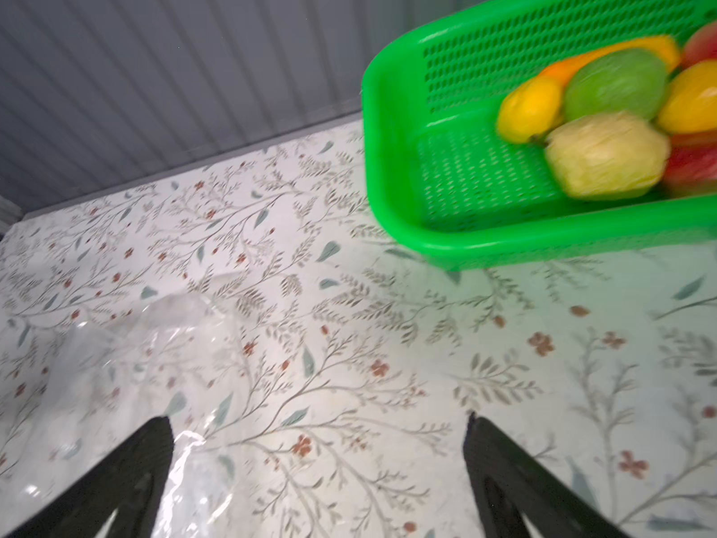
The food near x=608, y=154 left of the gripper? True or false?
False.

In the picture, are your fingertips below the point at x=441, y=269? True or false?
True.

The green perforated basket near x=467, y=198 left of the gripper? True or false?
False.

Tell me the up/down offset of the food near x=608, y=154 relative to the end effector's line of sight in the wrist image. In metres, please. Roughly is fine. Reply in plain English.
For the arm to point straight at the food near x=608, y=154, its up/down shift in the gripper's own frame is 0.05 meters up.

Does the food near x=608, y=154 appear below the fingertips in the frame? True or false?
False.

